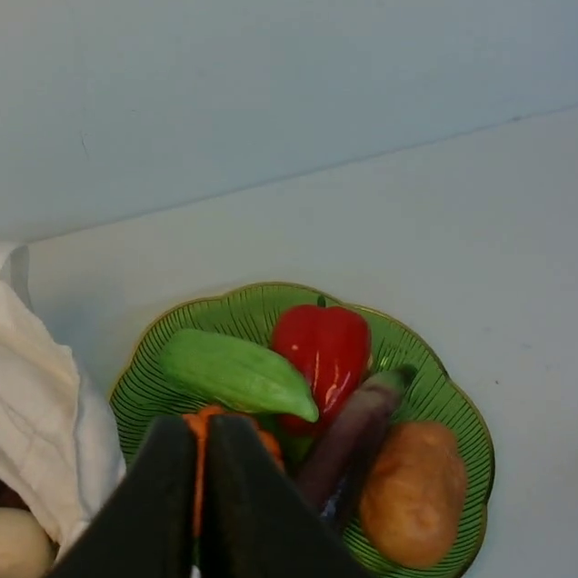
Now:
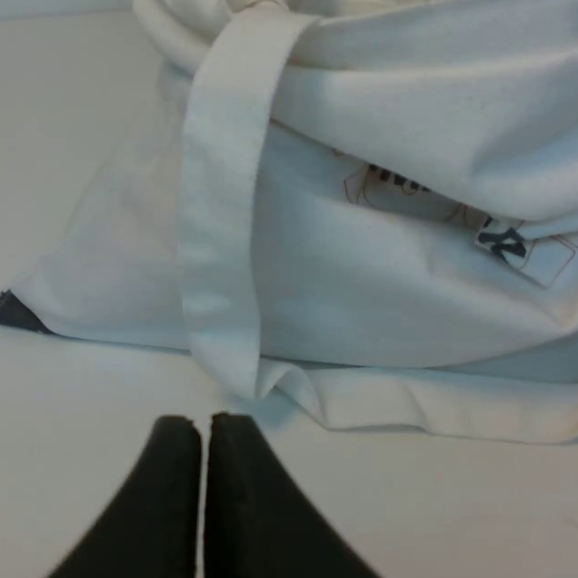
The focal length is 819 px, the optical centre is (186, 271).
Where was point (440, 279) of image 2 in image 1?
out of view
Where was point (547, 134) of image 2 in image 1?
out of view
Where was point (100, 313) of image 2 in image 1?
out of view
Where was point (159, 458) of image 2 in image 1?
on the gripper
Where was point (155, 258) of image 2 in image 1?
out of view
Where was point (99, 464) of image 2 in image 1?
out of view
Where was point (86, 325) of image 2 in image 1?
out of view
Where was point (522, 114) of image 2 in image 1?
out of view
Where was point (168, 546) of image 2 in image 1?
on the gripper
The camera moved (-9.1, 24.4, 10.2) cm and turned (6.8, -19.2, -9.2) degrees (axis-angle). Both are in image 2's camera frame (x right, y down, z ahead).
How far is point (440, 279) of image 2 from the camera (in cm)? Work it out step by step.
In image 1: out of view, so can't triangulate
Depth: about 25.5 cm
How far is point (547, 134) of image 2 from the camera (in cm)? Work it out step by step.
In image 1: out of view, so can't triangulate
Depth: about 22.4 cm
